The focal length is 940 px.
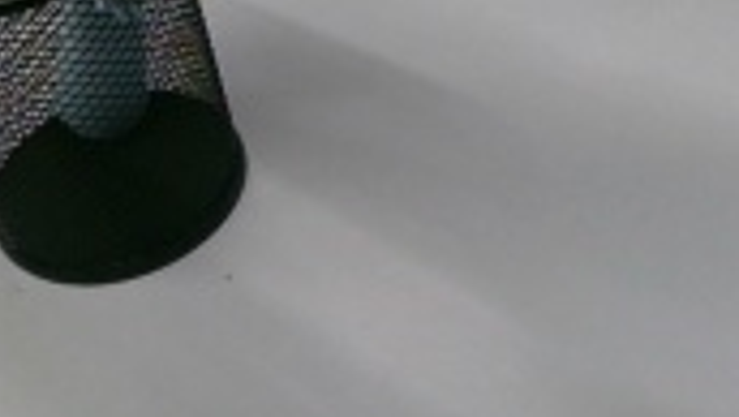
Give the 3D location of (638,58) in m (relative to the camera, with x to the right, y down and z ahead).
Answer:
(0.083, -0.047, 0.307)

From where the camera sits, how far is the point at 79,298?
26.2 centimetres

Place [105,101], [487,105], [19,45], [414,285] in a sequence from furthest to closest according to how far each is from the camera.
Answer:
[487,105], [414,285], [105,101], [19,45]

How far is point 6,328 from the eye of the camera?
0.257 m

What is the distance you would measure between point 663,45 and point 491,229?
94mm

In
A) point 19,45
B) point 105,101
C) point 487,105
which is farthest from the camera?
point 487,105

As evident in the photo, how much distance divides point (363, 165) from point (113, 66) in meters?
0.091

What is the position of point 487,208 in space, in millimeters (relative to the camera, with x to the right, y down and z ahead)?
(32, 0, 270)

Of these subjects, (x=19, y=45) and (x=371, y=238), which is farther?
(x=371, y=238)

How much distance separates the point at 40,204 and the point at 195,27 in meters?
0.065

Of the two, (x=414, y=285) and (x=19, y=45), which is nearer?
(x=19, y=45)

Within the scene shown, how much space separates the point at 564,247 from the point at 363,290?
0.180 ft

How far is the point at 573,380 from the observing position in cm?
22.8

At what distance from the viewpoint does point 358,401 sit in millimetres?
230

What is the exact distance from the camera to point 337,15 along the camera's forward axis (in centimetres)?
34.3

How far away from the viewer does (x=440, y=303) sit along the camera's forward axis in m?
0.249

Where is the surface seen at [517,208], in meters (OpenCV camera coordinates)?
(0.040, 0.000, 0.269)

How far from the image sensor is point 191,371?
0.241 metres

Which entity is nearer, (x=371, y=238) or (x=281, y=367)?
(x=281, y=367)

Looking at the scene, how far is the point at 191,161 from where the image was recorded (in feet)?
0.863

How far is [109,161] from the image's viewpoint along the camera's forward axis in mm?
244
